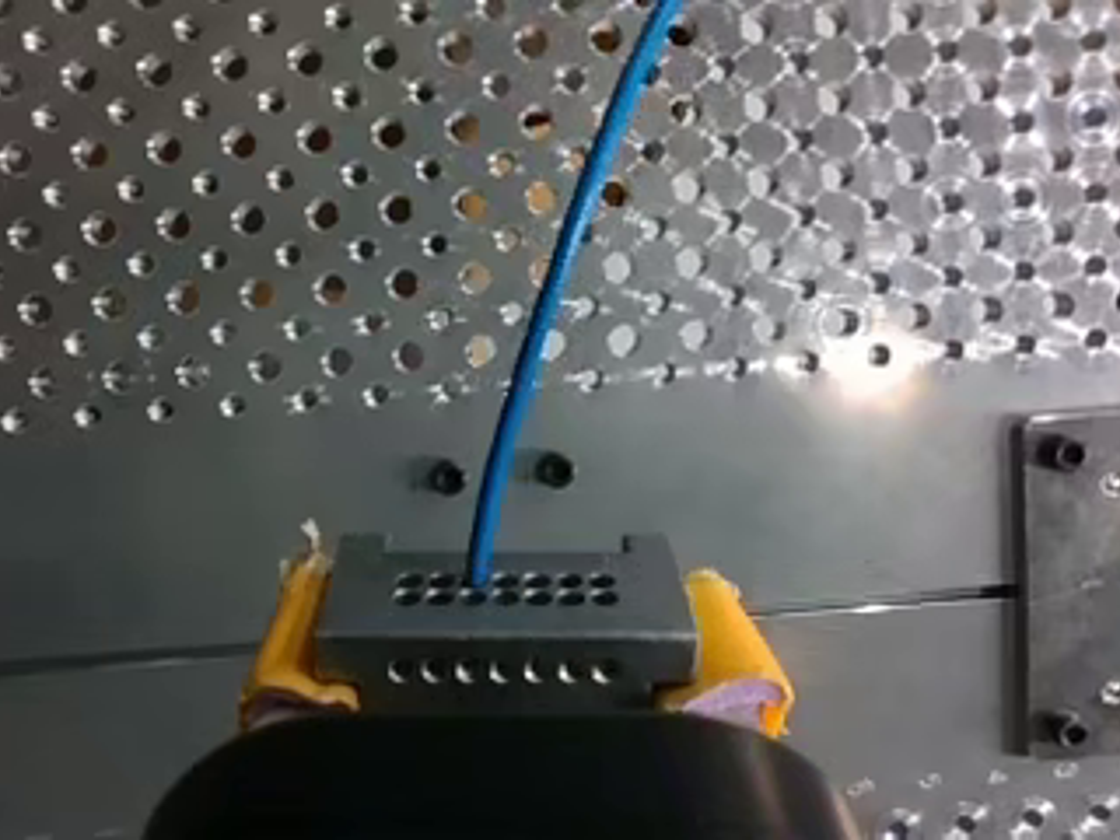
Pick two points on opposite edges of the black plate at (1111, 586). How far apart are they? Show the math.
Physical span ≈ 10.0 cm
Edges: (1102, 407), (1102, 754)
Apparent span = 754 - 407 = 347 px
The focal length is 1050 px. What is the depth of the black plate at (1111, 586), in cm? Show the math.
Distance from the camera = focal length × physical span / apparent span = 1050 × 10.0 / 347 = 30.3 cm
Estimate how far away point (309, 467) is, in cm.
29.5
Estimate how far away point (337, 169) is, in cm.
28.5
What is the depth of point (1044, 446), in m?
0.29
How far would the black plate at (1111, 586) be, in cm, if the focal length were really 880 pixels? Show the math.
Distance from the camera = focal length × physical span / apparent span = 880 × 10.0 / 347 = 25.4 cm
